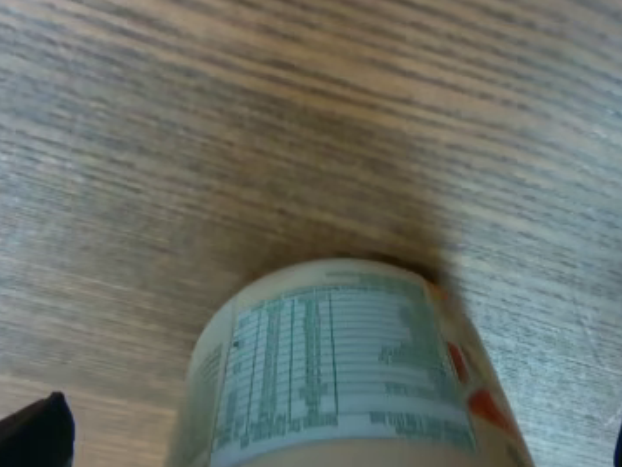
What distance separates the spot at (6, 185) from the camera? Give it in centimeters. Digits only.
11.3
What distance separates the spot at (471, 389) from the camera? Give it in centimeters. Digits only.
9.1
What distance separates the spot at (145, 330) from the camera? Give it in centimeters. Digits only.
13.0
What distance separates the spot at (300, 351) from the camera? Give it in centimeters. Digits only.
9.3
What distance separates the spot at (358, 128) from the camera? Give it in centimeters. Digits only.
10.7
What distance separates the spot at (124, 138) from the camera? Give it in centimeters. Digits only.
10.8
